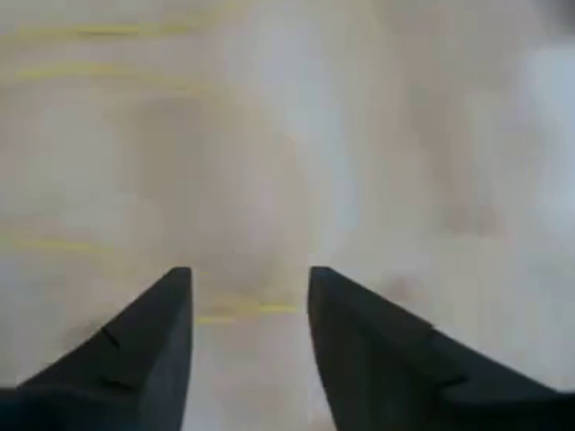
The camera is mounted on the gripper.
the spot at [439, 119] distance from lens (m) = 0.28
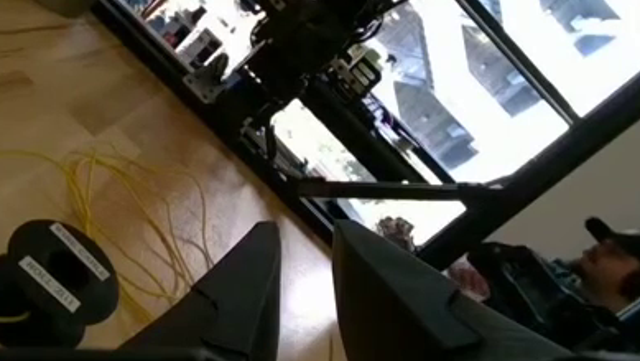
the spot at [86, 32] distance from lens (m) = 0.65
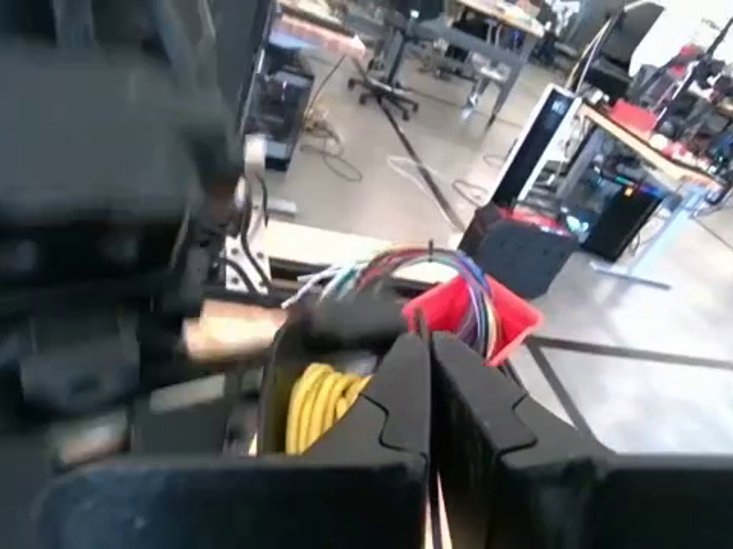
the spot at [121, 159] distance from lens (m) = 0.09
